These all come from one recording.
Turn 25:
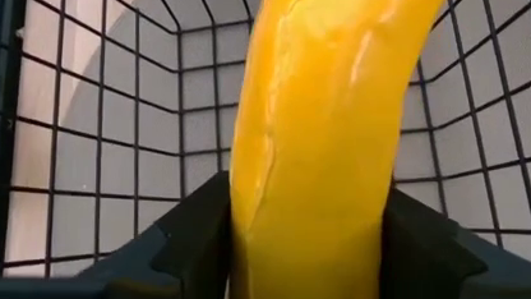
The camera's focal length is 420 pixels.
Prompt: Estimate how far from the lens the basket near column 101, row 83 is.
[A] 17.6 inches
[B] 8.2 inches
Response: B

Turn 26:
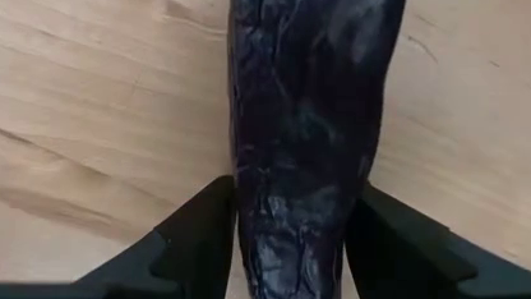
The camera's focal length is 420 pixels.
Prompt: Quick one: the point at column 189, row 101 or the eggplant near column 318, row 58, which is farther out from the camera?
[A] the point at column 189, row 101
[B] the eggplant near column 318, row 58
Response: A

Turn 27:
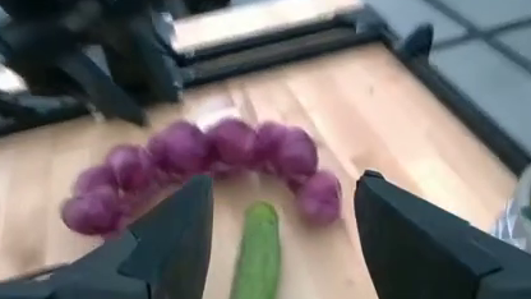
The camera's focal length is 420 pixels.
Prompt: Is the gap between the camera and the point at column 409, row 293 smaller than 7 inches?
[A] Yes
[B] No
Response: A

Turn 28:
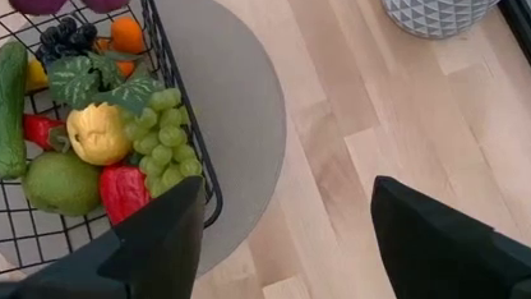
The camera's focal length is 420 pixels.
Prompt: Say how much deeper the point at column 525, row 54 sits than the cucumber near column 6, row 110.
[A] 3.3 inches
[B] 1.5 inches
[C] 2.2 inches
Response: A

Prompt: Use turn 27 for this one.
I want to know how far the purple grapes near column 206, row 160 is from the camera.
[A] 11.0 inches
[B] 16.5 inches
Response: B

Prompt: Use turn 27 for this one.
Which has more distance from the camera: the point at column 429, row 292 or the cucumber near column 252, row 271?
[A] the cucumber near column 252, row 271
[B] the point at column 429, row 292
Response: A

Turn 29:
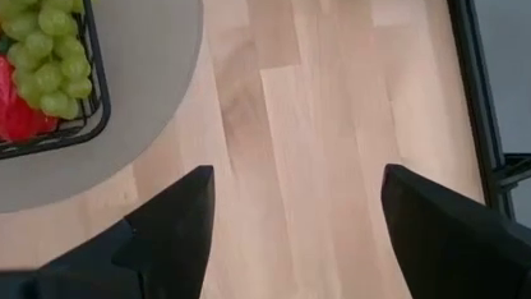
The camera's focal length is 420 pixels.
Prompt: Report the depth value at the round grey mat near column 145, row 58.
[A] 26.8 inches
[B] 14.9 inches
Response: B

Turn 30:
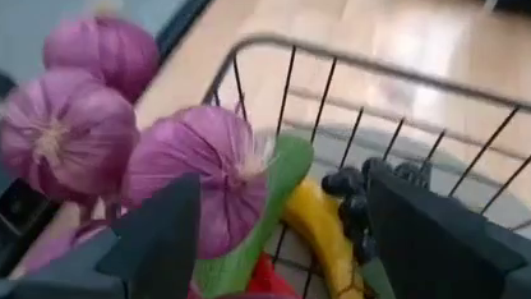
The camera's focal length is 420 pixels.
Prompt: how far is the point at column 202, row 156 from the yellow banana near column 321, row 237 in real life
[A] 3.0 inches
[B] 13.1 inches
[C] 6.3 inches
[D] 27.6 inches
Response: C

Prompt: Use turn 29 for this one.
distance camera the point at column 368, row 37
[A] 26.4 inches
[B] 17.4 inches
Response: B

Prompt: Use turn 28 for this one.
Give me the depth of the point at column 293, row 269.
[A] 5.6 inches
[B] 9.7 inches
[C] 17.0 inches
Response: C

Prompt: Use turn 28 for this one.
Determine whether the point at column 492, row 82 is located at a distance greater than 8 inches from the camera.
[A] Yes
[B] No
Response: A

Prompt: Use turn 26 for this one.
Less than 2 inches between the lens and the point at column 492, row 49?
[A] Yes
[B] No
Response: B

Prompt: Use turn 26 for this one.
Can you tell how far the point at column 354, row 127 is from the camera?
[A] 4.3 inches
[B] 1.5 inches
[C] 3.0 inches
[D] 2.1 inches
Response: C

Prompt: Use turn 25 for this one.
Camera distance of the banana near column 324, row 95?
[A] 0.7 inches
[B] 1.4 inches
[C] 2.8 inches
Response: C

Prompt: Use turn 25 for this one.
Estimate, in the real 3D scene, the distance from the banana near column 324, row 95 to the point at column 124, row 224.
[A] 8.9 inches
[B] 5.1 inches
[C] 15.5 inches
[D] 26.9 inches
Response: A

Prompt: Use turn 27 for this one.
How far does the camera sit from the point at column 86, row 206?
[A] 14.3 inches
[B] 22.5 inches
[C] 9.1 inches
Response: A

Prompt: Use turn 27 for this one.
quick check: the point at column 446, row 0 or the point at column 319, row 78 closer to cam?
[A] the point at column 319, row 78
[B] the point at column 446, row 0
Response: A

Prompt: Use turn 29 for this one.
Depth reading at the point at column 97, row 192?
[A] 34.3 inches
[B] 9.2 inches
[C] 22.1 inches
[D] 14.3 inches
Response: D

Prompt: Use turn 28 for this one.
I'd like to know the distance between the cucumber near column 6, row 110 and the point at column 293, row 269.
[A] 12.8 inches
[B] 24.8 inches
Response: A

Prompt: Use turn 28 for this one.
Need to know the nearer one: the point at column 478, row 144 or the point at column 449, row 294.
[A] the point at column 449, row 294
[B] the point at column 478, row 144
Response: A

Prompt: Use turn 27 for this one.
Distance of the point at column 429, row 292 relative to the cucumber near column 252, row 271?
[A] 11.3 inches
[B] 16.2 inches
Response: A

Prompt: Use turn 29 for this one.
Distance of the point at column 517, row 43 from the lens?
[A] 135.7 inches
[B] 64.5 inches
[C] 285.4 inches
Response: B

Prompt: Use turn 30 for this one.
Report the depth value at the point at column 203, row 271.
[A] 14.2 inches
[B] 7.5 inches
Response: B

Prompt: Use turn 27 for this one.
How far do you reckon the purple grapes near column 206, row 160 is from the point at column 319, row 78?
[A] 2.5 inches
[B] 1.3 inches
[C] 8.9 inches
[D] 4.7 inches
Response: C

